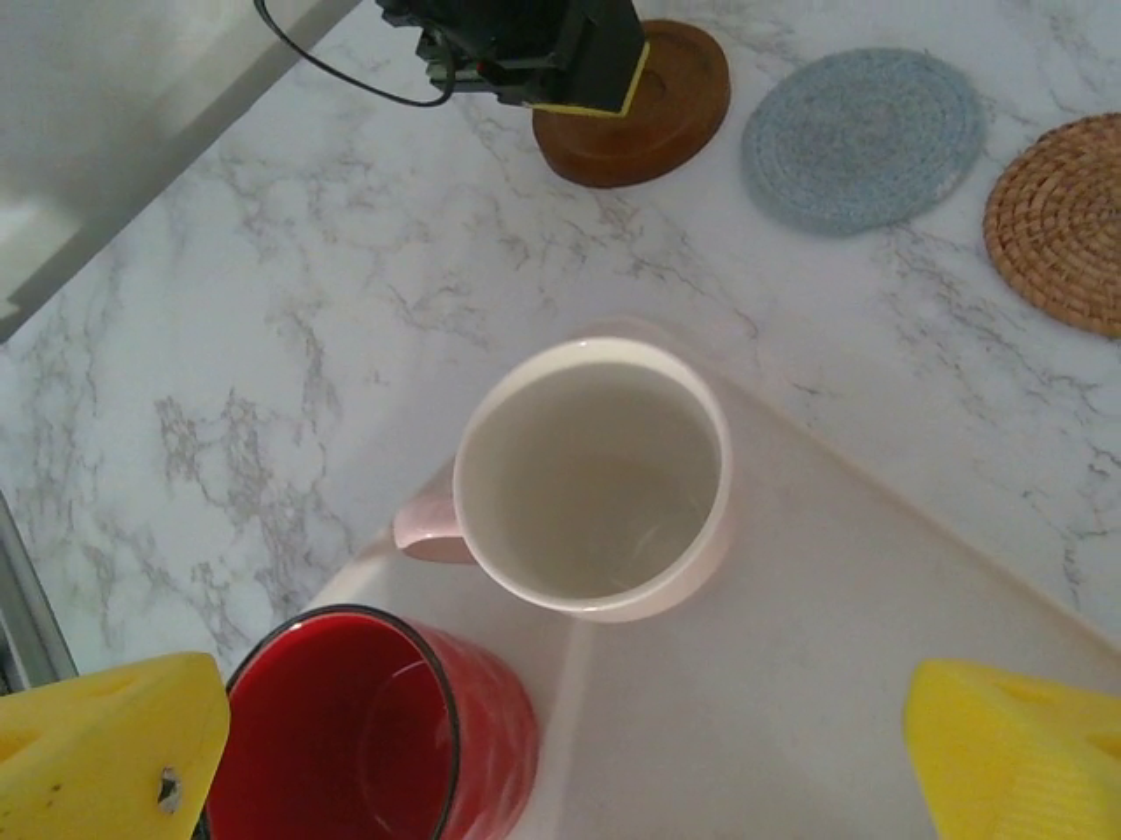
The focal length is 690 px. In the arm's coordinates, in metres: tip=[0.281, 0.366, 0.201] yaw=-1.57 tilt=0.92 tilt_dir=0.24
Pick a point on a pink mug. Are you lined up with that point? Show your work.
Pink mug: at (594, 482)
Where the gripper would land, going straight down: (714, 733)
Gap right in the picture ≈ -0.036 m
Gap up in the picture ≈ 0.092 m
Picture right, in the arm's axes = (cos(yaw), sin(yaw)) = (cos(-1.57), sin(-1.57)) = (0.001, -1.000)
Picture up, in the arm's axes = (-sin(yaw), cos(yaw)) = (1.000, 0.001)
Move = gap right × picture right + gap up × picture up = -0.036 × (0.001, -1.000) + 0.092 × (1.000, 0.001) = (0.092, 0.036) m
Target = tip + move = (0.281, 0.366) + (0.092, 0.036) = (0.373, 0.402) m
Distance to move = √(0.092² + 0.036²) = 0.099 m
Lined up (within 0.02 m)? 0.099 ≥ 0.02, so no
